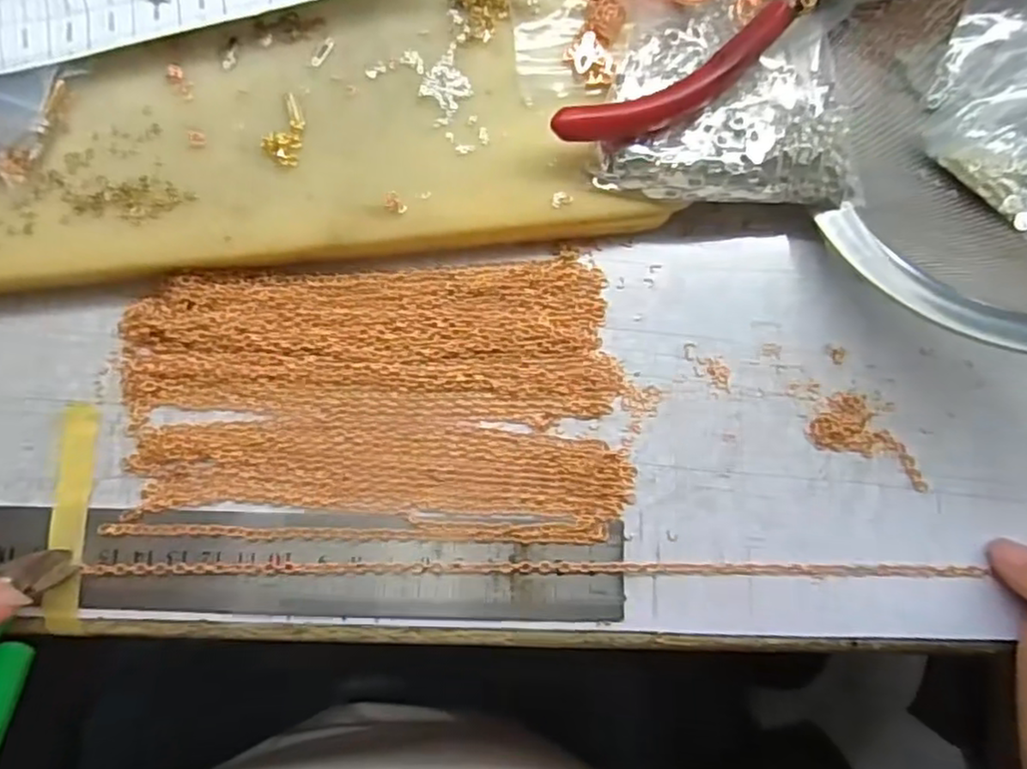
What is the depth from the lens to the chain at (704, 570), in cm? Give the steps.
Edges: (82, 570), (983, 570)
Physical size parallel to the image plane ≈ 26.7 cm
Size in pixels = 983 − 82 = 901 px
Focal length ≈ 670 px
Distance from the camera = focal length × physical size / size in pixels = 670 × 26.7 / 901 = 19.9 cm
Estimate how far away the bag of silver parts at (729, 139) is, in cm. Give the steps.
Edges: (593, 176), (848, 176)
Physical size parallel to the image plane ≈ 7.3 cm
Size in pixels = 848 − 593 = 255 px
Distance from the camera = focal length × physical size / size in pixels = 670 × 7.3 / 255 = 19.2 cm
